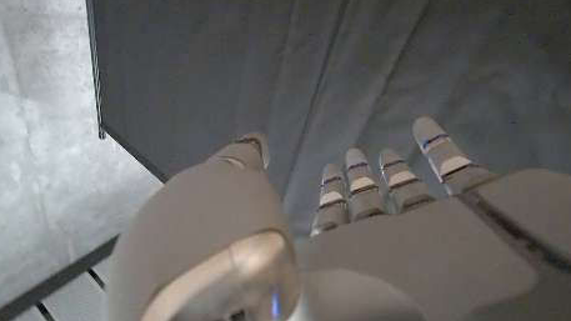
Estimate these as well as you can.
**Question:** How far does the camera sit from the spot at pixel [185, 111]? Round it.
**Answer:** Depth: 71 cm.

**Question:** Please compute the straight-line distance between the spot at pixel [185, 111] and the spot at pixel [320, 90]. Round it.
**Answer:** Close to 39 cm.

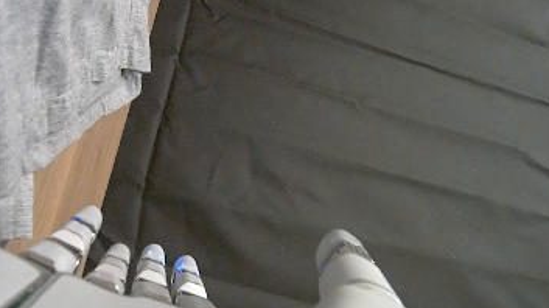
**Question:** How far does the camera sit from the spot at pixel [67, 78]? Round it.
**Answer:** Depth: 18 cm.

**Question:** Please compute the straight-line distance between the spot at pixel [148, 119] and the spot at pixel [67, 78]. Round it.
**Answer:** Close to 30 cm.

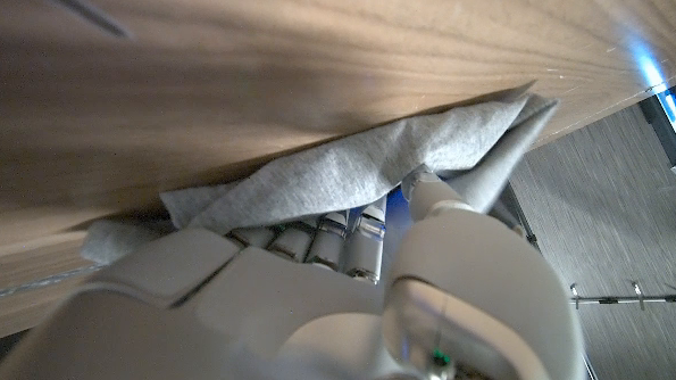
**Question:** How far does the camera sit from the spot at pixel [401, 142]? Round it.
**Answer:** Depth: 11 cm.

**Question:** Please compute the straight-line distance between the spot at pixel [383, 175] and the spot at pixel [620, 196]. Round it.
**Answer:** Close to 201 cm.

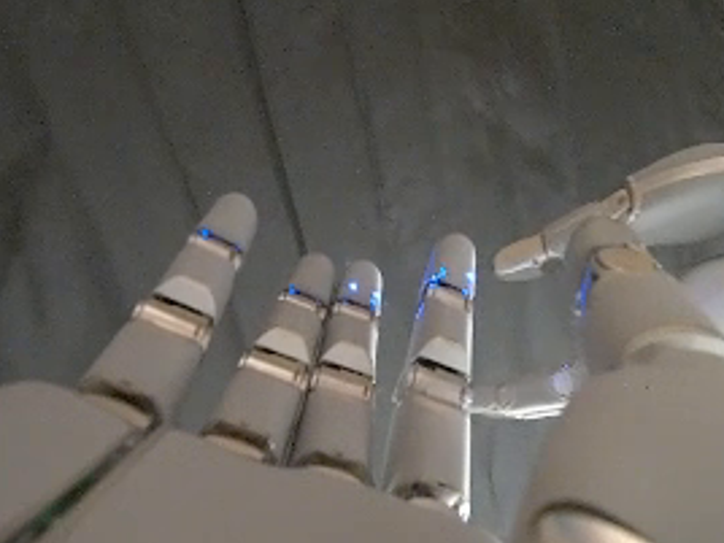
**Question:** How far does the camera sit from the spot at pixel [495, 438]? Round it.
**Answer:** Depth: 77 cm.

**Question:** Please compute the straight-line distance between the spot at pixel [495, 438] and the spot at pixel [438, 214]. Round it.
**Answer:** Close to 29 cm.

